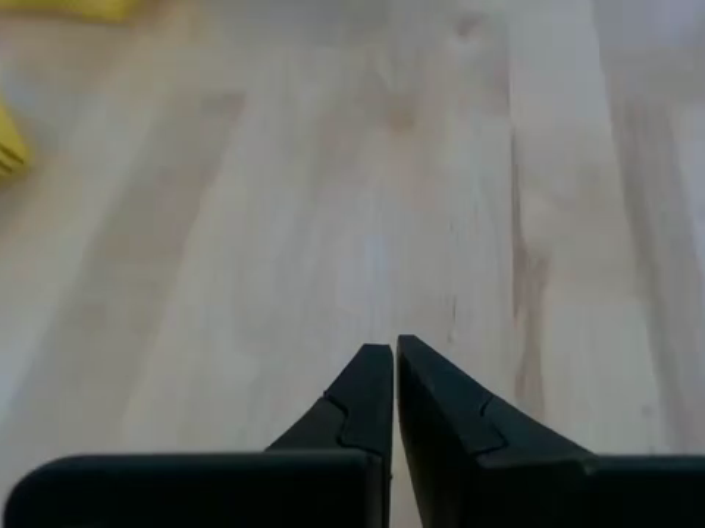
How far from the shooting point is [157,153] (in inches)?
9.62

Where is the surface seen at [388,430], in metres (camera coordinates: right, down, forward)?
(0.005, 0.024, 0.067)

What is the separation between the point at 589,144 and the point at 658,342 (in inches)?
3.90

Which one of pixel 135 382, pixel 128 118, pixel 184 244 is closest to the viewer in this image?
pixel 135 382

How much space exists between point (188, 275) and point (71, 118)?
0.140 metres

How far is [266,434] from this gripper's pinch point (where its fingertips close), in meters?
0.079

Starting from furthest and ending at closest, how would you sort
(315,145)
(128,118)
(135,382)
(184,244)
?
(128,118) → (315,145) → (184,244) → (135,382)

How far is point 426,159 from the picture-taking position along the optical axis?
0.227m

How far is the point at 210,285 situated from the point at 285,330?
4.0 cm

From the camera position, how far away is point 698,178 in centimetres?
20.9

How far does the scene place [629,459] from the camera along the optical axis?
0.118ft

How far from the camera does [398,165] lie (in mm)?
226

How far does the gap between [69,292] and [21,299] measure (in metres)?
0.022

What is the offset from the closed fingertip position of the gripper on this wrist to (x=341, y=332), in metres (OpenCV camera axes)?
(-0.013, 0.006, 0.074)

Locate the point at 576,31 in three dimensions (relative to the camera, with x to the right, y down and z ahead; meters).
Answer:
(0.126, -0.131, 0.269)

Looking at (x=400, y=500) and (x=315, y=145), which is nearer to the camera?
(x=400, y=500)

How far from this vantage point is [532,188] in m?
0.213

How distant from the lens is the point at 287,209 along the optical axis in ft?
0.714

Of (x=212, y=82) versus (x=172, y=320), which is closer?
(x=172, y=320)

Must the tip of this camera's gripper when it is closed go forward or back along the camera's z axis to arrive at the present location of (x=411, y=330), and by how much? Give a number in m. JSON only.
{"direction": "forward", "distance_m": 0.072}

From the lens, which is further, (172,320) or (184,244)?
(184,244)

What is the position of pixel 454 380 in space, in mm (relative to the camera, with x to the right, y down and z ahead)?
(17, 20, 81)

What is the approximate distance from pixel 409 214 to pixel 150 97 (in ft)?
0.553

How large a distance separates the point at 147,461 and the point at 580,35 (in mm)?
306

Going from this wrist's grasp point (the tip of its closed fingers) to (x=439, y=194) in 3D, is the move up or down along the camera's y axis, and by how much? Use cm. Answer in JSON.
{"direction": "up", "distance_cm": 5.2}

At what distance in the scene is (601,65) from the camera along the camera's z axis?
0.828 ft

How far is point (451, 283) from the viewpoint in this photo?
0.191 m
